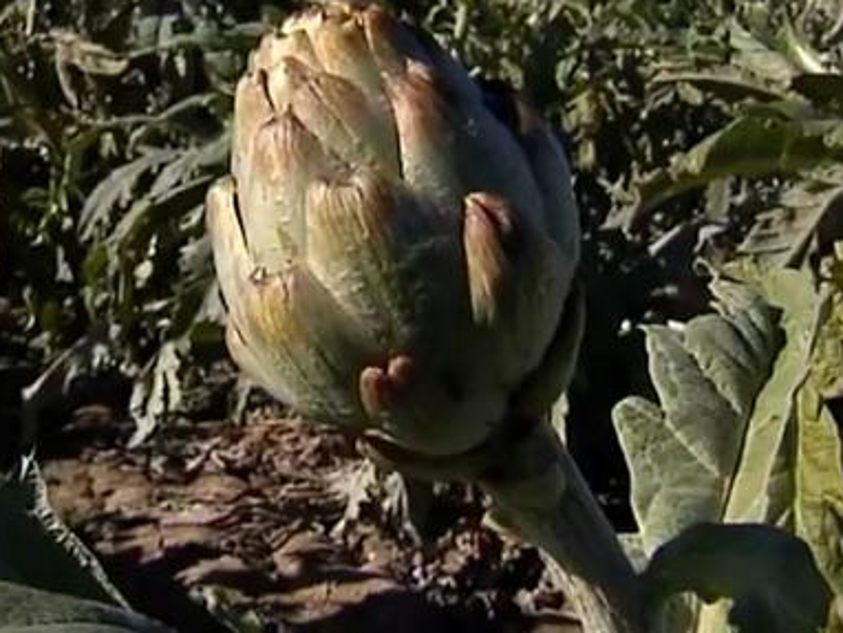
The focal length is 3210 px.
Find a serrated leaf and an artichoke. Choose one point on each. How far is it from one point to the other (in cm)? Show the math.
Serrated leaf: at (738, 422), depth ≈ 98.2 cm
Artichoke: at (393, 234), depth ≈ 74.1 cm
Offset across the image ≈ 12.5 cm
Depth offset = 98.2 - 74.1 = 24.1 cm
Straight-line distance = √(offset across the image² + depth offset²) = √(12.5² + 24.1²) = 27.1 cm
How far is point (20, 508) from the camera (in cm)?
85.0
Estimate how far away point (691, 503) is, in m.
0.943
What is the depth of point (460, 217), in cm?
74.3
